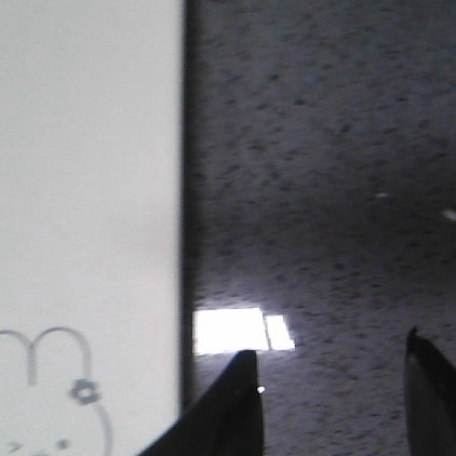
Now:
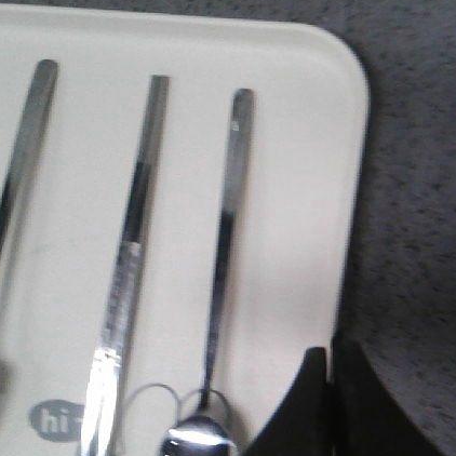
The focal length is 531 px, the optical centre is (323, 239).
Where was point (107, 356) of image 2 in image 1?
out of view
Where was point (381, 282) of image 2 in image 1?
[229, 189]
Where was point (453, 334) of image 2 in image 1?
[309, 232]
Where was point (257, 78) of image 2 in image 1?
out of view
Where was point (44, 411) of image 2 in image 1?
out of view
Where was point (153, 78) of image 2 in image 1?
out of view
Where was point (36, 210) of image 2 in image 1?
out of view
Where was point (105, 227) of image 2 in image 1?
out of view
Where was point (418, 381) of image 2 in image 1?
[280, 285]
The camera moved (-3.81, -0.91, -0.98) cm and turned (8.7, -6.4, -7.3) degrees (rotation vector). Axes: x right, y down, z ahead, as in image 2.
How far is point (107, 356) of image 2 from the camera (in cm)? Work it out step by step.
Match in image 1: out of view, so can't triangulate
Depth by eye ≈ 23.5 cm
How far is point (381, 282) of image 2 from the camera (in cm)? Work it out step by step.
Match in image 1: (229, 189)
Lens distortion: small
Without the rotation = (229, 189) rotated by (-8.7, 6.4, 7.3) degrees = (291, 262)
Disparity in x = 291 − 381 = -90 px
Pixels from centre = 291 − 323 = -32 px
Depth = (focal length × move right − pixels from centre × move ahead) / disparity = (531 × (-3.81) − (-32) × (-0.98)) / (-90) = (-2023.11 − 31.36) / (-90) = -2054.47 / (-90) = 22.8 cm
